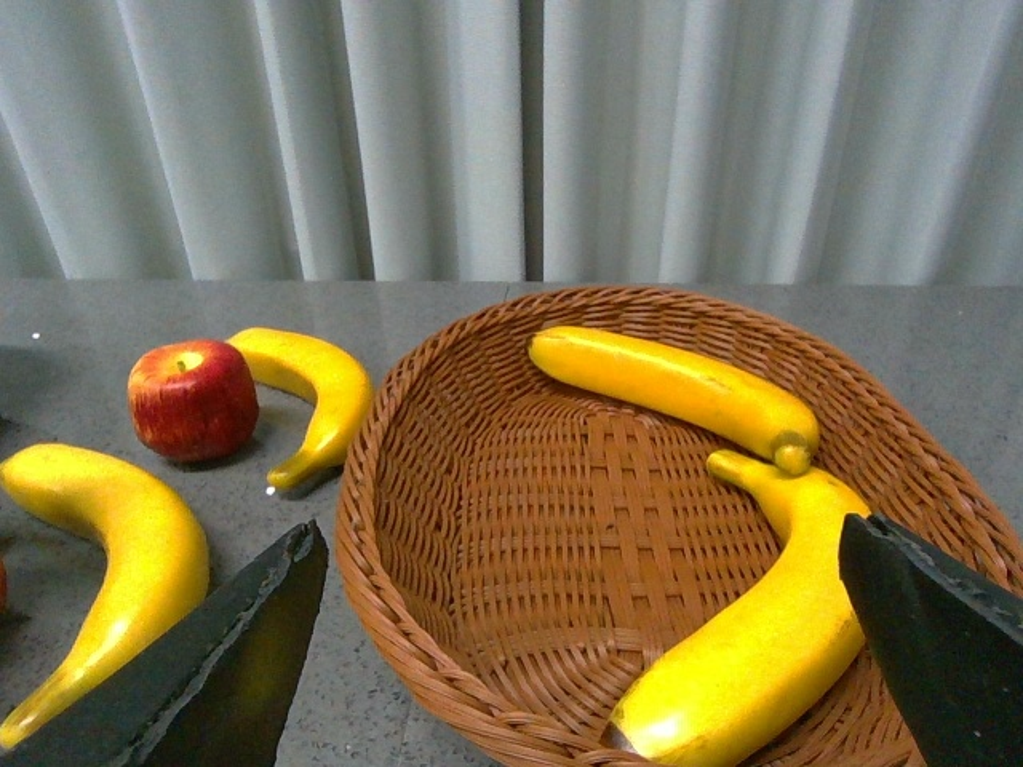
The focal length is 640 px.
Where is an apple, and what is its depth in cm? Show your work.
Location: (194, 406)
Endpoints: (183, 342), (202, 459)
Apparent size = √((202 − 183)² + (459 − 342)²) = 119 px
True size ≈ 6.9 cm
Depth = focal length × true size ÷ apparent size = 640 × 6.9 ÷ 119 = 37.1 cm
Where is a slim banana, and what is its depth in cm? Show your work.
Location: (676, 382)
Endpoints: (541, 331), (817, 442)
Apparent size = √((817 − 541)² + (442 − 331)²) = 297 px
True size ≈ 17.4 cm
Depth = focal length × true size ÷ apparent size = 640 × 17.4 ÷ 297 = 37.5 cm
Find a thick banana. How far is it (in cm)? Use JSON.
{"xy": [83, 491], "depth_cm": 30.6}
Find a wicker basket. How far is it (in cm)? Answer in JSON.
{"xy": [537, 531], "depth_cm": 31.5}
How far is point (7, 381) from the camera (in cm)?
48.0
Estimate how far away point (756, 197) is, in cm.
62.2
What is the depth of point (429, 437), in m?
0.337
